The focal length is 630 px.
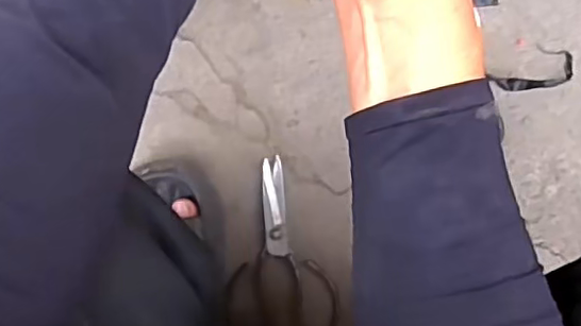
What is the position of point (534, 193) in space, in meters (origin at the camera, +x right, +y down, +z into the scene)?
(0.258, 0.032, 0.691)

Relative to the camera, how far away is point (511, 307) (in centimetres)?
25.4

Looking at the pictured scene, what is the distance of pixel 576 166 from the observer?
2.221 feet

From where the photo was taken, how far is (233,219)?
2.236ft

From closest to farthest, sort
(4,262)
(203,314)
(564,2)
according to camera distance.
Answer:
1. (4,262)
2. (203,314)
3. (564,2)

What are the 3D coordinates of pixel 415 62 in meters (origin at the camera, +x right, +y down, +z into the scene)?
(0.050, -0.041, 0.257)

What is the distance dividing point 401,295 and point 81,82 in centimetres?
15.0

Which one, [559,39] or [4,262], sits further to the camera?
[559,39]

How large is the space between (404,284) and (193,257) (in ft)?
0.464

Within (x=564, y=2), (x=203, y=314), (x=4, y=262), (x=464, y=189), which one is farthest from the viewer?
(x=564, y=2)

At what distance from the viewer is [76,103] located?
0.679 feet

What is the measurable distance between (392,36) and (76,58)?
0.126 m

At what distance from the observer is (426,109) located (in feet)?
0.840

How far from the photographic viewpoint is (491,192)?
0.847 feet

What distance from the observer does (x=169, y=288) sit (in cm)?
33.0

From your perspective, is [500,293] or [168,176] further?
[168,176]

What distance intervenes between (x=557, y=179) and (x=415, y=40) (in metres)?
0.489

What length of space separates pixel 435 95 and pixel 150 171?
0.463 metres

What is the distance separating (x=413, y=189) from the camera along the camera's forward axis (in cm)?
25.9

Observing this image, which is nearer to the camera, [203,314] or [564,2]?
[203,314]

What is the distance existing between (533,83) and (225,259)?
37.4cm

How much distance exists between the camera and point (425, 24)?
25.3 centimetres

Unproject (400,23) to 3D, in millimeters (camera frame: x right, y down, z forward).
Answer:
(45, -57, 257)
